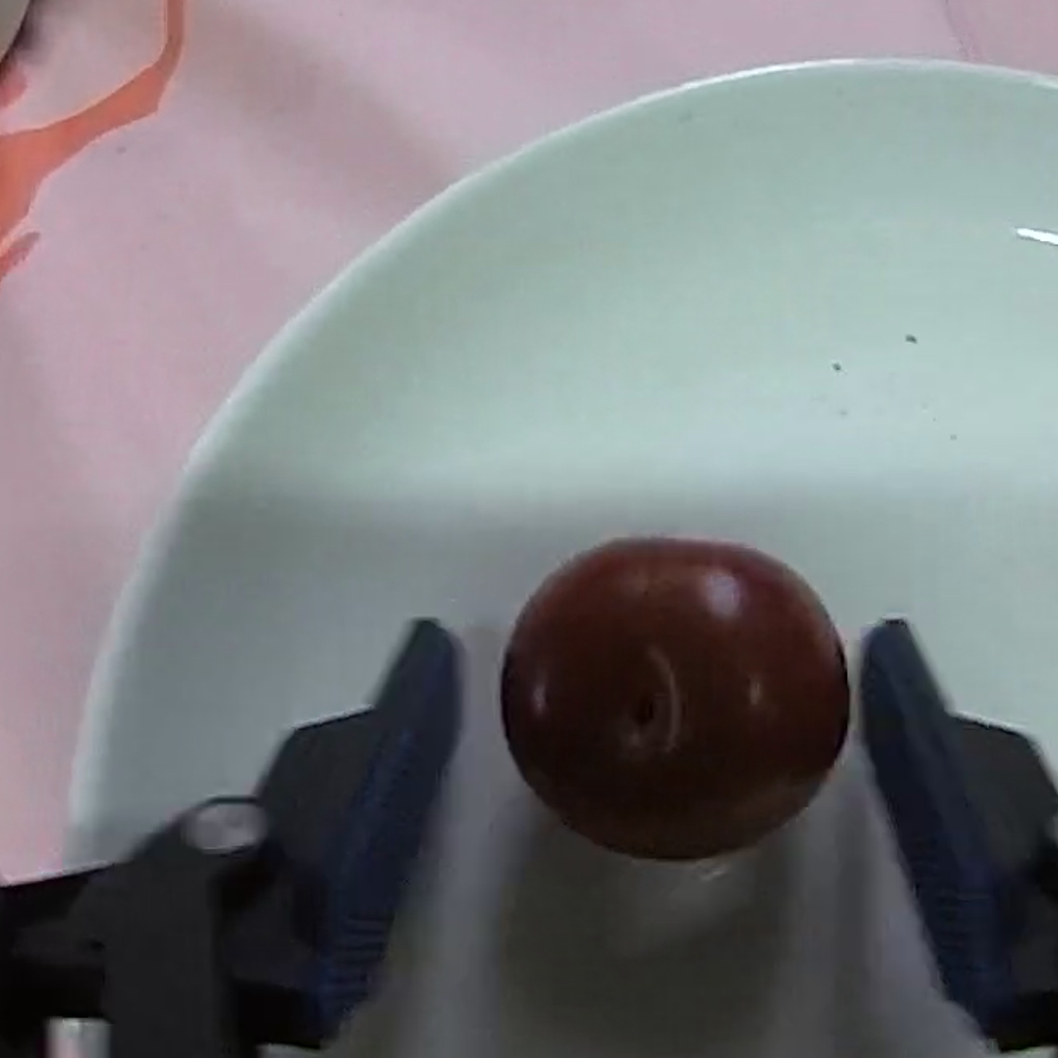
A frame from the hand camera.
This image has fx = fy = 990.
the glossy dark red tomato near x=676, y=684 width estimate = 3.8 cm
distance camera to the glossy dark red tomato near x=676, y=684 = 9.6 cm
